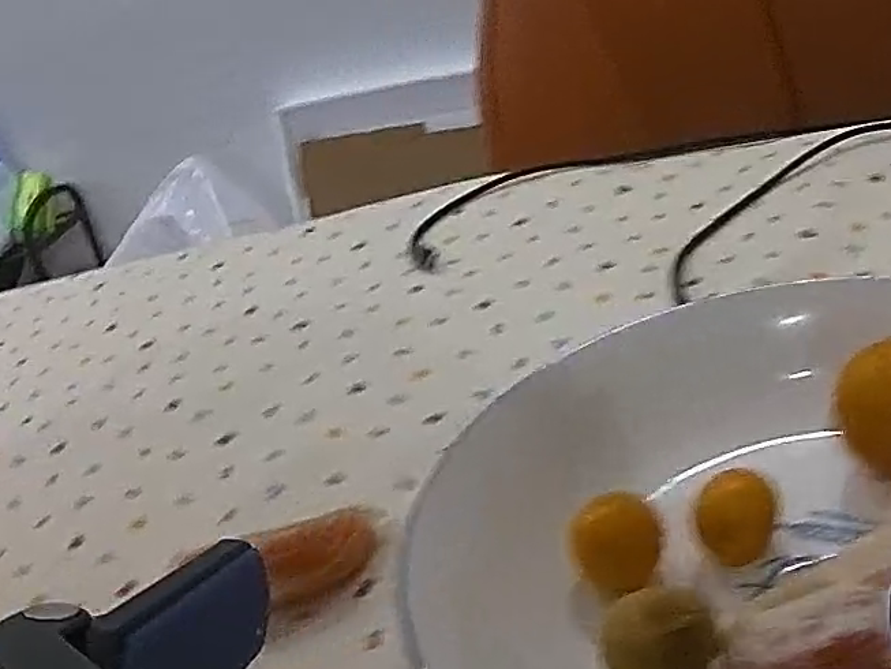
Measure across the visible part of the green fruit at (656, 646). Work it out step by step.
True span: about 2.7 cm
Edges: (606, 668), (716, 622)
Span in pixels = sqrt((716 - 606)^2 + (668 - 622)^2) = 119 px
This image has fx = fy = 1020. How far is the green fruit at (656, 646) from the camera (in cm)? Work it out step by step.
Depth = focal length * true span / span in pixels = 1020 * 2.7 / 119 = 23.1 cm
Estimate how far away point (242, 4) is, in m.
1.726
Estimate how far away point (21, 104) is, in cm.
181.8
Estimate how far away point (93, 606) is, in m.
0.304
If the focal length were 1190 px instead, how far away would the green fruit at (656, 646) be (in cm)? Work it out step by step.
Depth = focal length * true span / span in pixels = 1190 * 2.7 / 119 = 27.0 cm
